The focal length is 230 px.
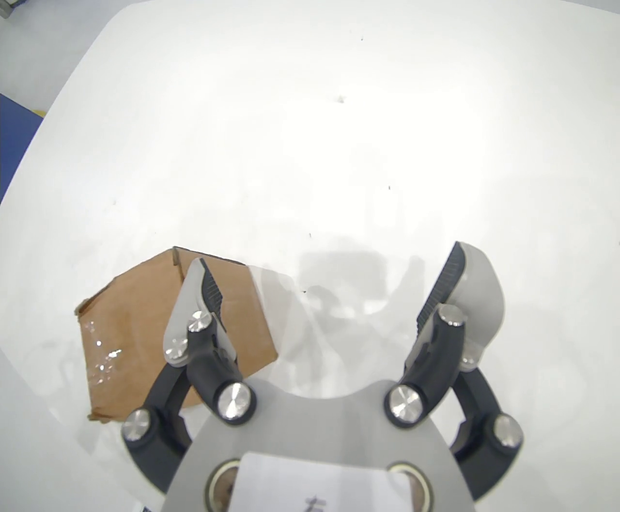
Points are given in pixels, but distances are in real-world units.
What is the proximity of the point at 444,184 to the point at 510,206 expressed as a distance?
4.7 centimetres

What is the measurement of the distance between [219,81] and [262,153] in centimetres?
12.8

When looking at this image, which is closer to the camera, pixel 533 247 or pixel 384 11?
pixel 533 247

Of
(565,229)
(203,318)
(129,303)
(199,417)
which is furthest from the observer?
(199,417)

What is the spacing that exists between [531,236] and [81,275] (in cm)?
42.9

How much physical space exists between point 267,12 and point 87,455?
20.78 inches

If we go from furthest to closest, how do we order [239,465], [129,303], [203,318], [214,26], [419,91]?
1. [214,26]
2. [419,91]
3. [129,303]
4. [203,318]
5. [239,465]

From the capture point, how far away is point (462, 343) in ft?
0.227

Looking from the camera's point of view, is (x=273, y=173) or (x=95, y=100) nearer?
(x=273, y=173)

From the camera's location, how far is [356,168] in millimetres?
203

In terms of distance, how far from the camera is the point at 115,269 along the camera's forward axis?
23.5 centimetres

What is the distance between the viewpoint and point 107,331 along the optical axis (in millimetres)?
114

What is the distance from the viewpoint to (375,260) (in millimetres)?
182

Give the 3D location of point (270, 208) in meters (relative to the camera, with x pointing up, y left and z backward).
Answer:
(0.036, 0.043, -0.212)

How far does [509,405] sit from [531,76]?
258 mm

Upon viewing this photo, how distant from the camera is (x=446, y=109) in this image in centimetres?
19.7

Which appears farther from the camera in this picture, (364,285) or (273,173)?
(273,173)

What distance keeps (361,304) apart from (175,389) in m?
0.131

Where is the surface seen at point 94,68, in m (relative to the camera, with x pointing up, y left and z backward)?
(0.302, 0.376, -0.346)

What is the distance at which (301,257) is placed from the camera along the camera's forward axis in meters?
0.195

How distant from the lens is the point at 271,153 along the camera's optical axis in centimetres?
22.5

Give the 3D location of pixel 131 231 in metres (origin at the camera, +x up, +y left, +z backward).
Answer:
(0.019, 0.203, -0.243)

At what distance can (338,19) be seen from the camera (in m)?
0.247
